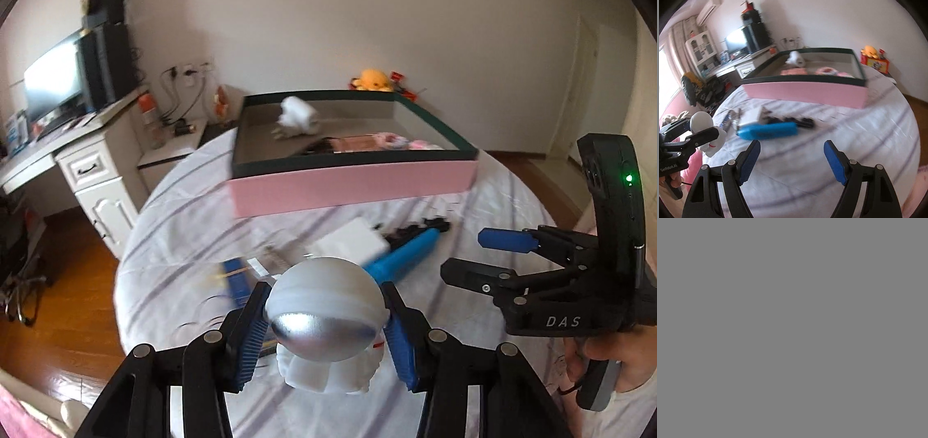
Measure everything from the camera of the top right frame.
the pink box at <805, 93> camera depth - 189mm
point <727, 159> observed depth - 147mm
point <824, 110> observed depth - 178mm
point <822, 153> or point <802, 32> farther away - point <802, 32>
point <824, 110> distance from point <864, 91> - 78mm
